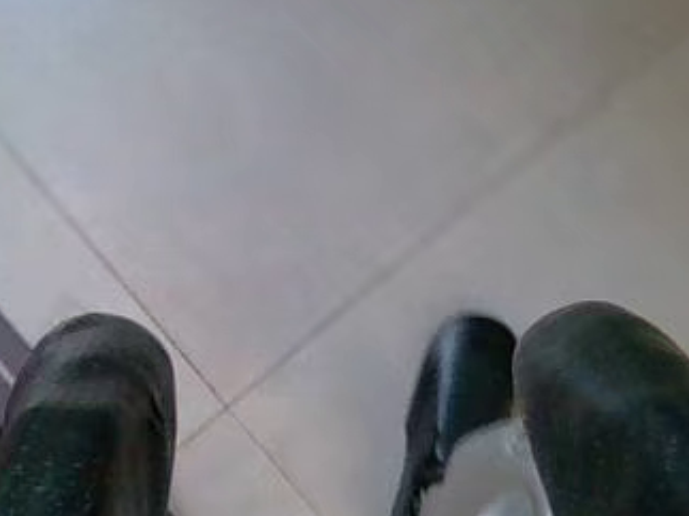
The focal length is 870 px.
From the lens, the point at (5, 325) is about 65cm away.
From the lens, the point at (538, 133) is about 65cm away.
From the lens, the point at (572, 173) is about 65cm away.
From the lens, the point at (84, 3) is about 65cm away.
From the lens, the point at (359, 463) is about 65cm away.
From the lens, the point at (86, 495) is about 6cm away.
